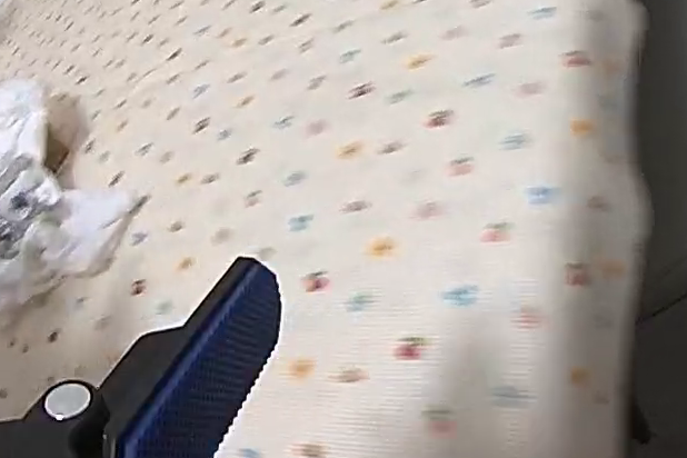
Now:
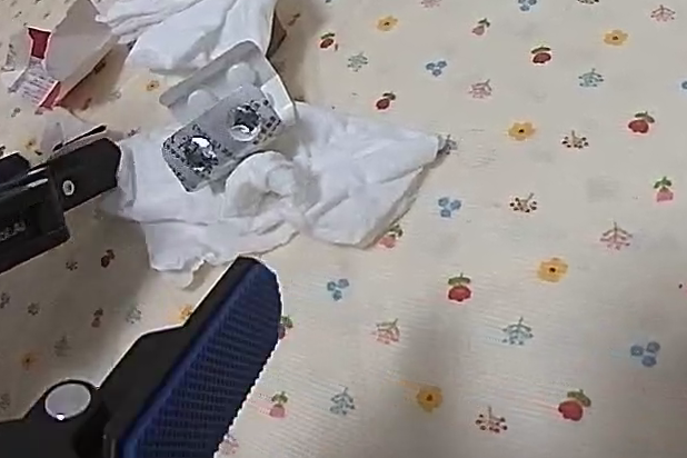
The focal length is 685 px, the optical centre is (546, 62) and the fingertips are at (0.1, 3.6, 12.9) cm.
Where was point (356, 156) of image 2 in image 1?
[88, 215]
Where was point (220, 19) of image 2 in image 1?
[13, 144]
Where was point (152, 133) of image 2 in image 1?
out of view
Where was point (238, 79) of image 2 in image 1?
[22, 180]
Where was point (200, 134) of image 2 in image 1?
out of view
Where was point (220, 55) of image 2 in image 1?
[10, 166]
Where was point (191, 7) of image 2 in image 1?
out of view
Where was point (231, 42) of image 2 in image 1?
[16, 157]
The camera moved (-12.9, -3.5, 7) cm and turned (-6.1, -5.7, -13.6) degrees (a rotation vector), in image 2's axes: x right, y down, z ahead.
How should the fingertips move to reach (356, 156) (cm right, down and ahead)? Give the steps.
Match in image 1: (88, 215)
Lens distortion: too large to triangulate
Depth ≈ 20.6 cm
Right of the camera ≈ -5.9 cm
Down from the camera ≈ 2.9 cm
From the fingertips = (right, down, depth) − fingertips = (-5.9, 2.9, 20.6) − (0.1, 3.6, 12.9) = (-6.0, -0.7, 7.7) cm
Would closing now pinch that exact spot? no
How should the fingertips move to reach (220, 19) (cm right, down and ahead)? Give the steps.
Match in image 1: (13, 144)
Lens distortion: too large to triangulate
Depth ≈ 23.1 cm
Right of the camera ≈ -12.0 cm
Down from the camera ≈ -1.6 cm
From the fingertips = (right, down, depth) − fingertips = (-12.0, -1.6, 23.1) − (0.1, 3.6, 12.9) = (-12.1, -5.2, 10.2) cm
Would closing now pinch that exact spot? no
